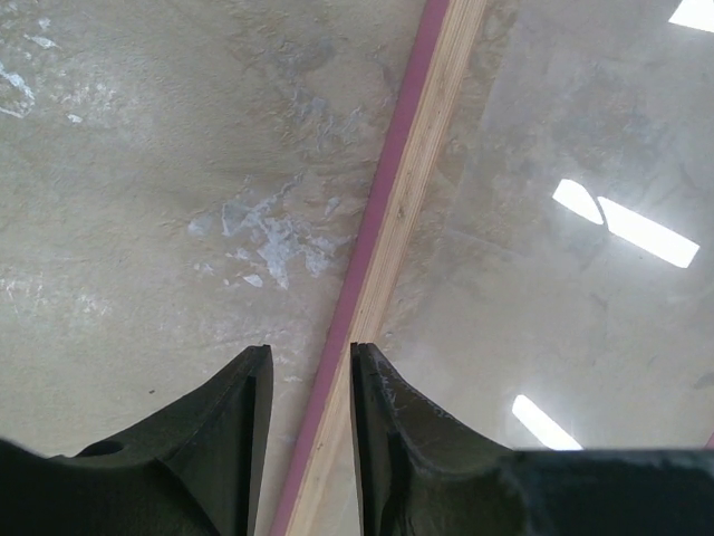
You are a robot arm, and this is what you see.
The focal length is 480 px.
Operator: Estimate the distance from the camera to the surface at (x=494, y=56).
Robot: About 8.1 in from the camera.
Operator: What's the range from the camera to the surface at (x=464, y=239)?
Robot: About 9.1 in from the camera.
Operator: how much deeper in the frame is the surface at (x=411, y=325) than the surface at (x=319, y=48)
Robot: Around 2.2 in, I think.
